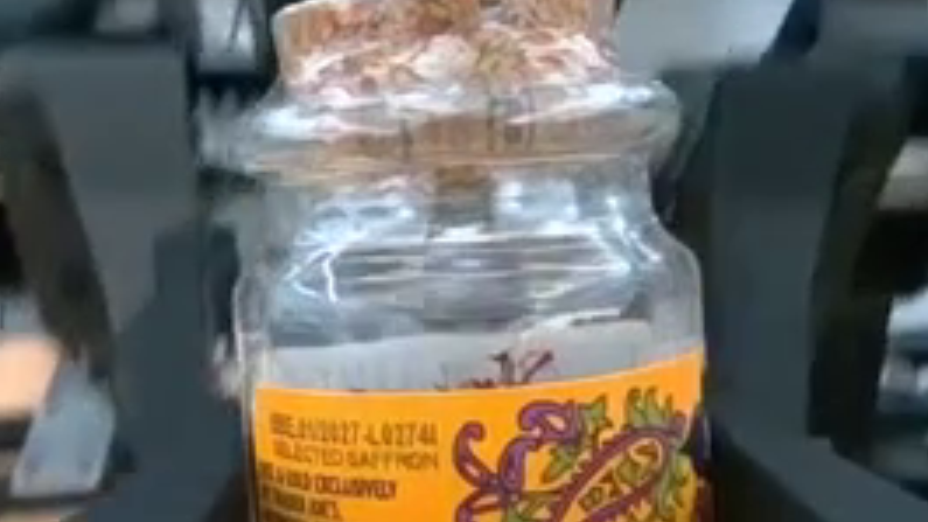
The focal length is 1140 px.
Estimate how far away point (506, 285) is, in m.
0.08
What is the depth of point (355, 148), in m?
0.09
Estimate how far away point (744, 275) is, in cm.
15.1
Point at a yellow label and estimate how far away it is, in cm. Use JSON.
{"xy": [474, 509], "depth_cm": 8.2}
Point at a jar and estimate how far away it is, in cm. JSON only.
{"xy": [474, 282], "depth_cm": 8.2}
